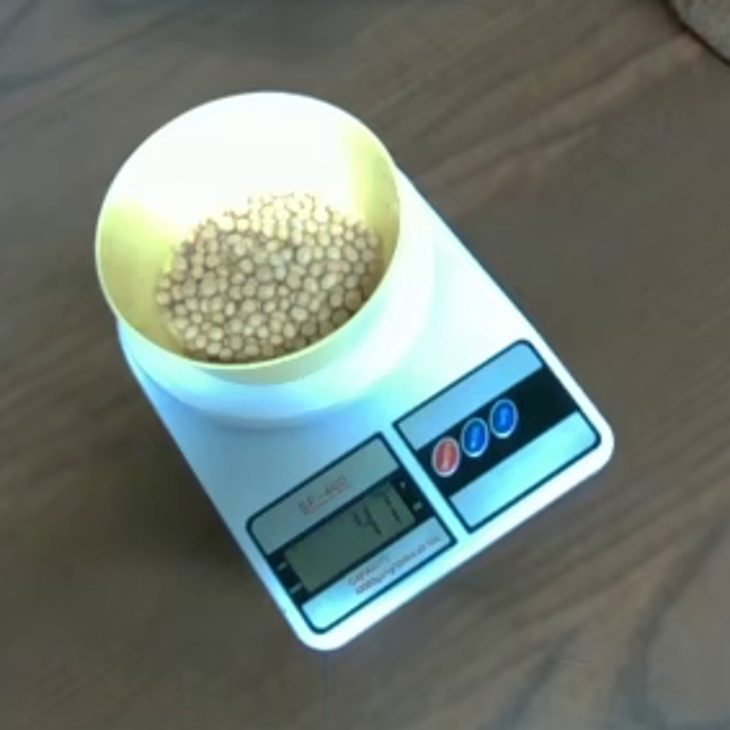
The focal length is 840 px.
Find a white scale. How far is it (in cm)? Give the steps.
Location: (372, 465)
Opposite edges: (211, 502), (512, 301)
Size in the image = √((512 - 211)² + (502 - 301)²) = 362 px
Actual size ≈ 15.2 cm
Distance from the camera = focal length · actual size / size in the image = 840 · 15.2 / 362 = 35.3 cm
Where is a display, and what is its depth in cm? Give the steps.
Location: (377, 517)
Opposite edges: (294, 573), (403, 499)
Size in the image = √((403 - 294)² + (573 - 499)²) = 132 px
Actual size ≈ 5.3 cm
Distance from the camera = focal length · actual size / size in the image = 840 · 5.3 / 132 = 33.7 cm
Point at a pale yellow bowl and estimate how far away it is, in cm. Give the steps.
Location: (261, 143)
Opposite edges: (99, 221), (395, 250)
Size in the image = √((395 - 99)² + (250 - 221)²) = 297 px
Actual size ≈ 11.7 cm
Distance from the camera = focal length · actual size / size in the image = 840 · 11.7 / 297 = 33.1 cm
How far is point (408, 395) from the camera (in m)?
0.35
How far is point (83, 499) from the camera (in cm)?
37.6
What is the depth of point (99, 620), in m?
0.36
